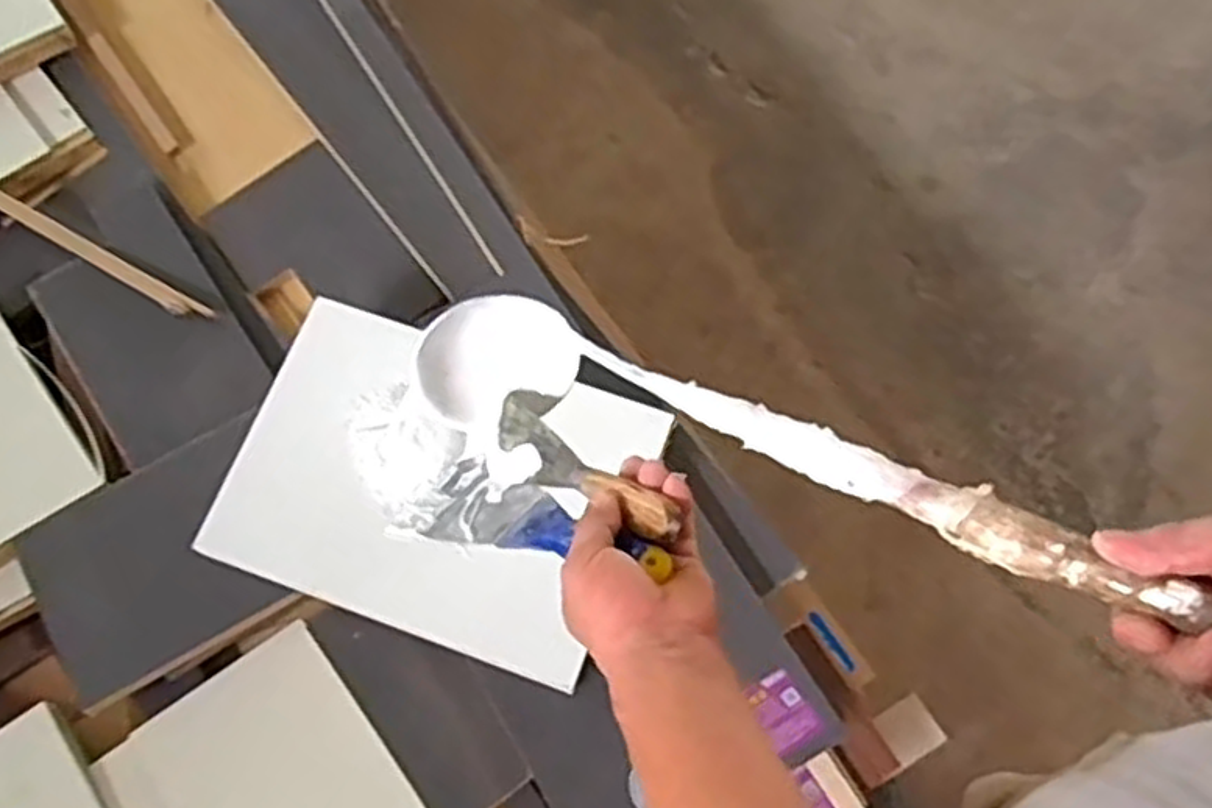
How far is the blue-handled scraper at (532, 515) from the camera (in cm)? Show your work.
Edges: (420, 504), (671, 555)
Actual size ≈ 16.4 cm
Size in pixels = √((671 − 420)² + (555 − 504)²) = 256 px
Focal length ≈ 1010 px
Distance from the camera = focal length × actual size / size in pixels = 1010 × 16.4 / 256 = 64.7 cm
